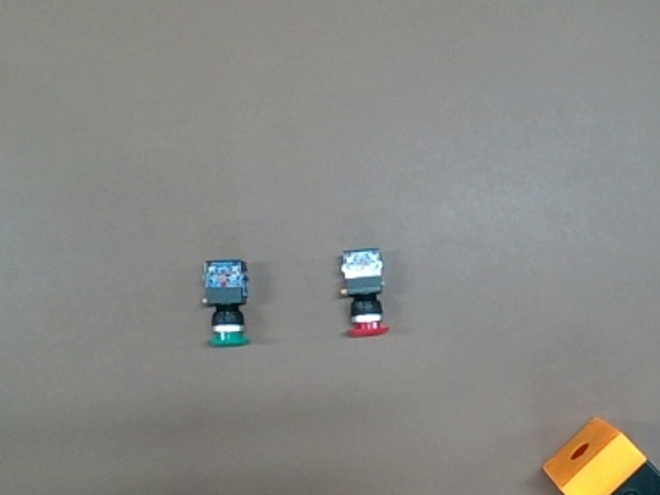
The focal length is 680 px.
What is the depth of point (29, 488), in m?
0.672
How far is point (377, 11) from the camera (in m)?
0.627
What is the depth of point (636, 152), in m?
0.630
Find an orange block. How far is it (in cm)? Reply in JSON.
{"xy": [597, 460], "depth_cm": 57.8}
